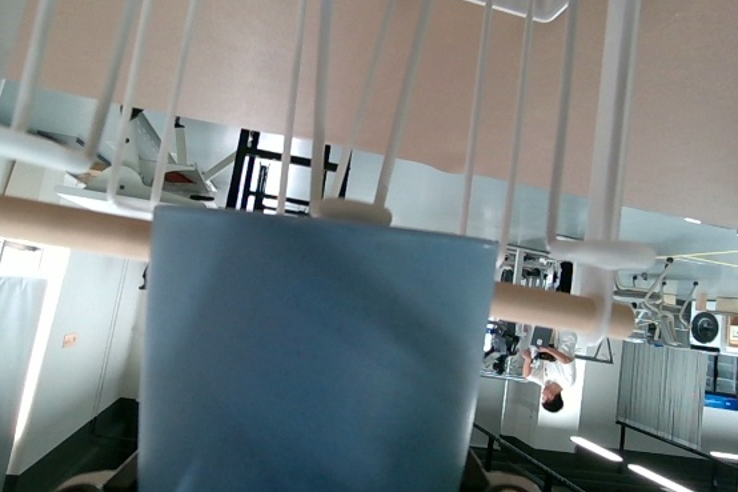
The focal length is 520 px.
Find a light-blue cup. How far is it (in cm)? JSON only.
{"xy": [312, 355], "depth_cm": 8.9}
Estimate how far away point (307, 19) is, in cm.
32.8
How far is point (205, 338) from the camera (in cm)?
9.1
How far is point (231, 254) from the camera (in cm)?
8.8
